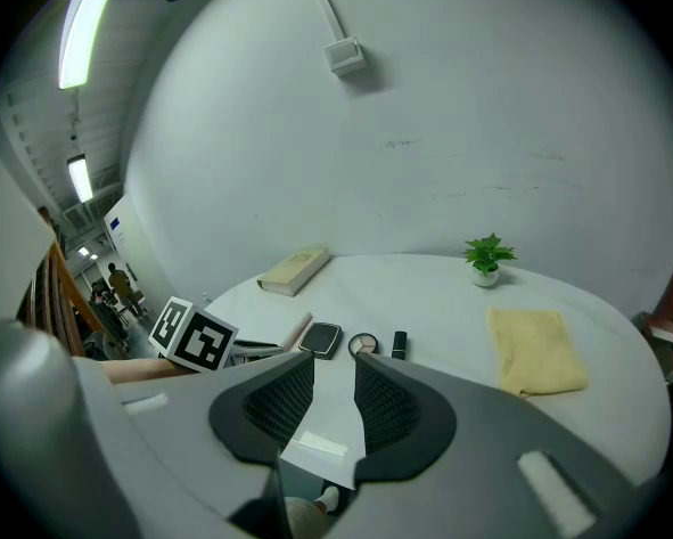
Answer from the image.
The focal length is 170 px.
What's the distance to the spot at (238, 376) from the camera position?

6.9 cm.

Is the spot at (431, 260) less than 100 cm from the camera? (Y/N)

Y.

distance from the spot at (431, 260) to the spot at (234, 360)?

50.1 cm.

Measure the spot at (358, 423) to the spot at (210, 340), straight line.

20.5 cm.

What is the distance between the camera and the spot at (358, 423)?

17.4 cm.

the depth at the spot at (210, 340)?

15.8 cm.

